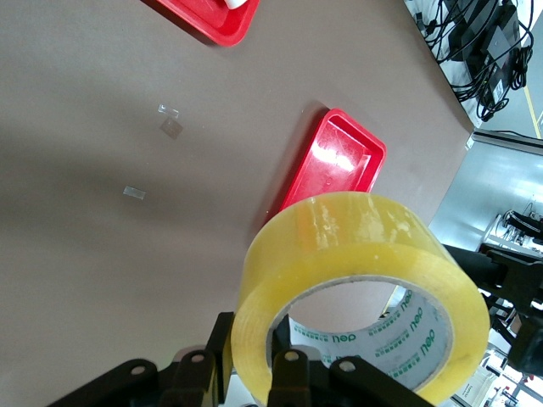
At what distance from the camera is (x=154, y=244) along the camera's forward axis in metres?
0.557

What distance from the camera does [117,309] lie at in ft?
1.836

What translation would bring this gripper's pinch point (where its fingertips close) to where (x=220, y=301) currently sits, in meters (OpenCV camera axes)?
(-0.106, 0.141, 0.544)

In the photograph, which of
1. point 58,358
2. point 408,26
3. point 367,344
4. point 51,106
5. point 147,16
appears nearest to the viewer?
point 367,344

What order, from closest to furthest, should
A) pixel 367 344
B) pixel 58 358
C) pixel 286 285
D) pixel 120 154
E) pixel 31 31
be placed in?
1. pixel 286 285
2. pixel 367 344
3. pixel 31 31
4. pixel 120 154
5. pixel 58 358

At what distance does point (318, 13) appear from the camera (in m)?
0.585

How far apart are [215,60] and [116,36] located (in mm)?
141

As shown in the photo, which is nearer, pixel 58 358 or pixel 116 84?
pixel 116 84

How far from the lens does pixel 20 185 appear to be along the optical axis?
0.406 metres

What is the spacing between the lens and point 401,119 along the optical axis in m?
0.878

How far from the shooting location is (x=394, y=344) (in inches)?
6.70

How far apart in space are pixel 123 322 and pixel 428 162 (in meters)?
0.985

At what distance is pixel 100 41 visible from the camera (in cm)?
40.2

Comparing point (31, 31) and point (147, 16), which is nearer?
point (31, 31)

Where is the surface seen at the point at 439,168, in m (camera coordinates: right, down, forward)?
(0.577, -0.136, 1.144)

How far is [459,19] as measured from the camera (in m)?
0.812

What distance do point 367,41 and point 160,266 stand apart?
24.17 inches

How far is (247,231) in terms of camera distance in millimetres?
679

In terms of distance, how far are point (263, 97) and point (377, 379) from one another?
54.3cm

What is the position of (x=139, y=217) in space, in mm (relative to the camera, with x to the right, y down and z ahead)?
(-214, 17, 522)

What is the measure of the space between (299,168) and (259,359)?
0.568 metres

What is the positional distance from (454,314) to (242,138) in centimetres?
50.2

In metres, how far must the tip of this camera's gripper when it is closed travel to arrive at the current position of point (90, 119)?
0.391

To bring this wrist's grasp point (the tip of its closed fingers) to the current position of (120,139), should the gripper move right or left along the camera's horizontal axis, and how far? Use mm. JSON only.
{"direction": "left", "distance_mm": 206}

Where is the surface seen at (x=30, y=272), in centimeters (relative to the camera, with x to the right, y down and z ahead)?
(-33.8, 9.1, 45.1)

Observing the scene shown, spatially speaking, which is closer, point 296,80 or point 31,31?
point 31,31

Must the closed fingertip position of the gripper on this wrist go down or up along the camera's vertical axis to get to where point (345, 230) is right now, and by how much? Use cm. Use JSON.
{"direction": "up", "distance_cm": 5.3}
